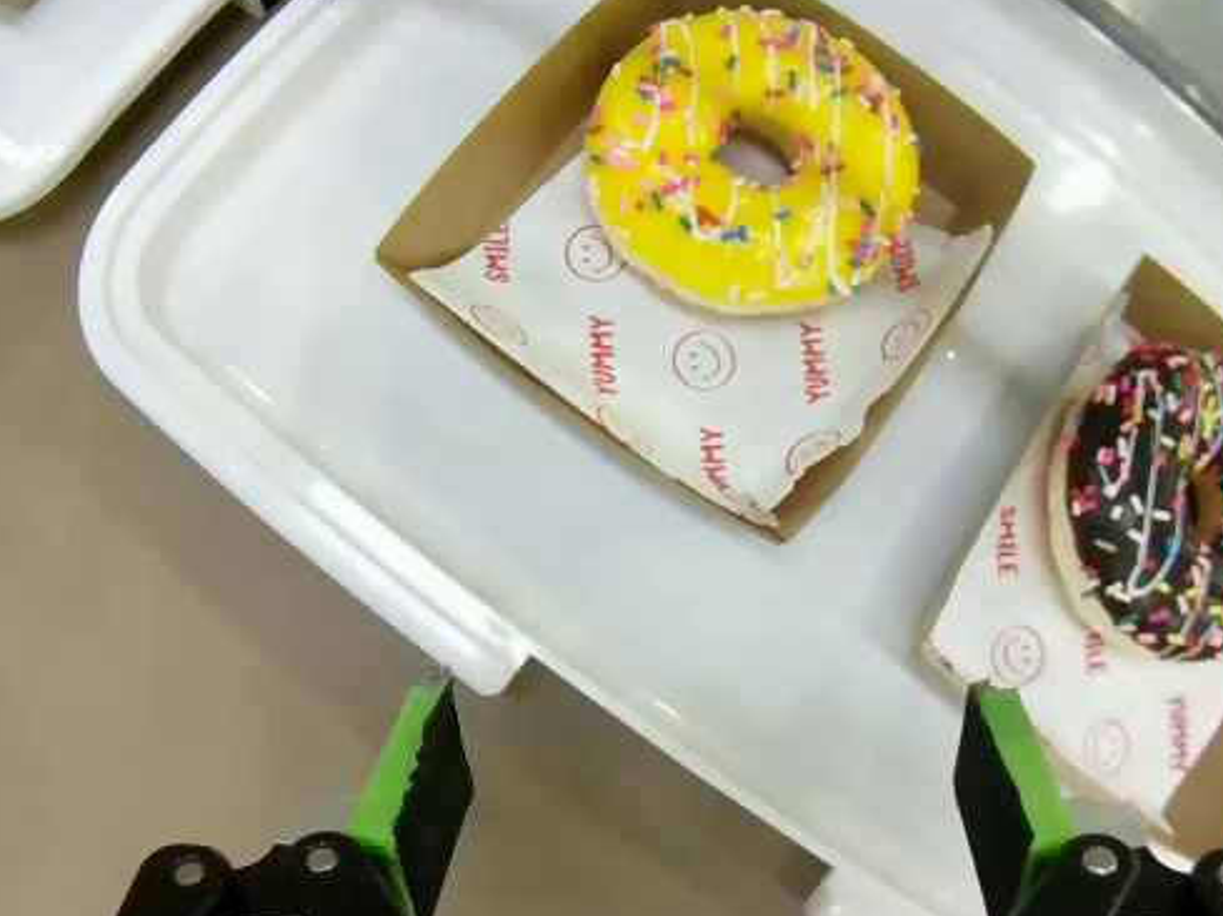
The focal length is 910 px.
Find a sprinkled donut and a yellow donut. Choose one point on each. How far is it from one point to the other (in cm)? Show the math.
Sprinkled donut: pixel (1174, 474), depth ~ 22.4 cm
Yellow donut: pixel (736, 244), depth ~ 23.0 cm
Difference across the image ~ 13.6 cm
Depth difference = 23.0 - 22.4 = 0.6 cm
Distance = sqrt(difference across the image**2 + depth difference**2) = sqrt(13.6**2 + 0.6**2) = 13.6 cm
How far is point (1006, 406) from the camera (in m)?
0.26
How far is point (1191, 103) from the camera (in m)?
0.27
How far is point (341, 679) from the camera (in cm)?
23.6
